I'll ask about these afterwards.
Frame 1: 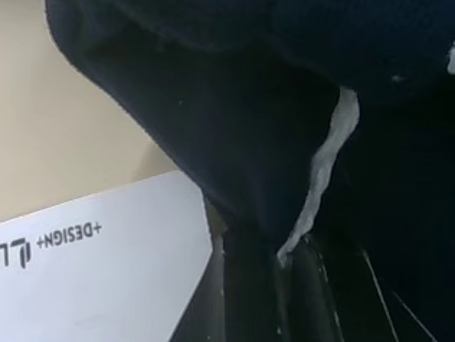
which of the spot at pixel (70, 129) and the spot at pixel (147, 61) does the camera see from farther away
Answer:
The spot at pixel (70, 129) is farther.
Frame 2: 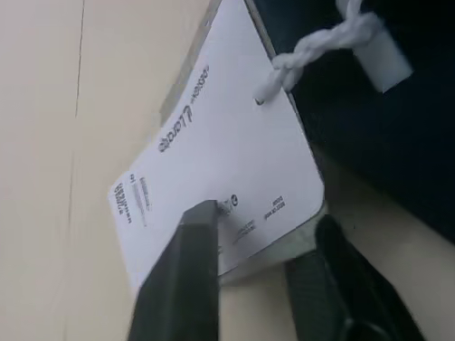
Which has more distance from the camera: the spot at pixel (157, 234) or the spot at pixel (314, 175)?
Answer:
The spot at pixel (157, 234).
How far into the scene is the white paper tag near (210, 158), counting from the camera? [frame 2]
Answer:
Roughly 110 mm.
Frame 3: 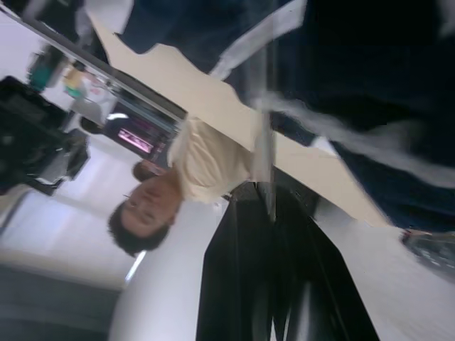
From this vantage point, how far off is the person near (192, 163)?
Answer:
The camera is 913 mm from the person near (192, 163).
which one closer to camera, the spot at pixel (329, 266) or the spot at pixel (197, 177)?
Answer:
That's the spot at pixel (329, 266).
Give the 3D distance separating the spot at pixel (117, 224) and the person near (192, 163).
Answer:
I'd say 317 mm.
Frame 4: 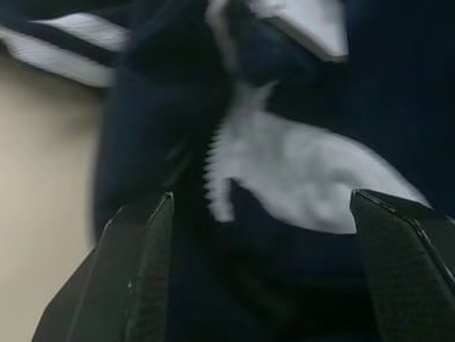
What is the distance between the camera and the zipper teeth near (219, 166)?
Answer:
Roughly 151 mm.
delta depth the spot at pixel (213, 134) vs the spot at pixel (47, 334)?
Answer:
The gap is 94 mm.
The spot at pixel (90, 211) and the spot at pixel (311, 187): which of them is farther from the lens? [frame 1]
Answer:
The spot at pixel (90, 211) is more distant.
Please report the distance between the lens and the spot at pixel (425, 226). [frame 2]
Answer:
I'd say 83 mm.
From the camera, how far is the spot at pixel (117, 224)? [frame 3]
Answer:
Its depth is about 910 mm.
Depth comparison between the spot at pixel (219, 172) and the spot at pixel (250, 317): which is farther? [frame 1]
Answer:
Farther: the spot at pixel (219, 172)
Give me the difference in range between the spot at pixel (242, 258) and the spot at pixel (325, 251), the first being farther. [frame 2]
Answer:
Approximately 23 mm.
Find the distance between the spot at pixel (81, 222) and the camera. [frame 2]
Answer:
Its depth is about 197 mm.
